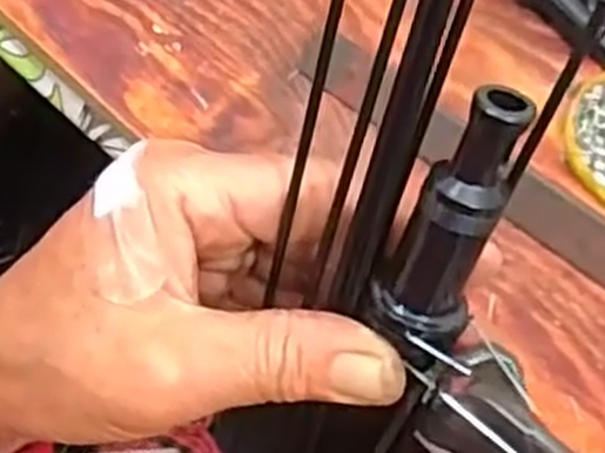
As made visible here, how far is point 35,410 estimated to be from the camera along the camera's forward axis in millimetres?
240

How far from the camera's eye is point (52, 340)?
234 millimetres

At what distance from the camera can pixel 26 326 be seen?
0.780 feet

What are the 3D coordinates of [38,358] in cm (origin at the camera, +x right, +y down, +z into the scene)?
(-6.7, 3.4, 23.5)

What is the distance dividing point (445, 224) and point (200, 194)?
0.061 m

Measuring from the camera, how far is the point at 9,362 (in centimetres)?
23.7

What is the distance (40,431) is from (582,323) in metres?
0.314

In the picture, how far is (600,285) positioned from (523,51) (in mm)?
137

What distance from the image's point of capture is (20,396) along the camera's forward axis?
0.239 m

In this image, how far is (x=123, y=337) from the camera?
23.2 cm

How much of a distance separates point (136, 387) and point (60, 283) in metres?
0.034

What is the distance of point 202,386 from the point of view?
23.3 cm

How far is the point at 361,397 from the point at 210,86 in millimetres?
284

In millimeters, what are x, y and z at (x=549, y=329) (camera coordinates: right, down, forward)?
(117, 49, 480)

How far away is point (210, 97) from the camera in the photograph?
0.489 metres

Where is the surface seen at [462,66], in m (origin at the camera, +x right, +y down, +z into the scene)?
(0.085, -0.087, 0.520)

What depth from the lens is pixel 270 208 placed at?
0.803 ft
